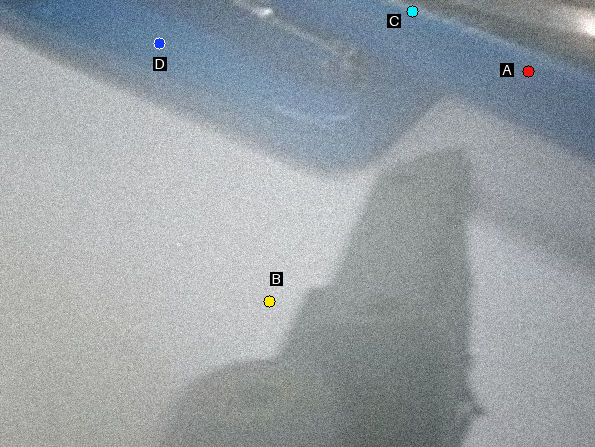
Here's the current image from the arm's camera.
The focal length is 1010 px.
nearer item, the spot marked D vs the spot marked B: The spot marked B
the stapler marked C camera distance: 6 inches
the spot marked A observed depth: 6 inches
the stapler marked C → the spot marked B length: 2 inches
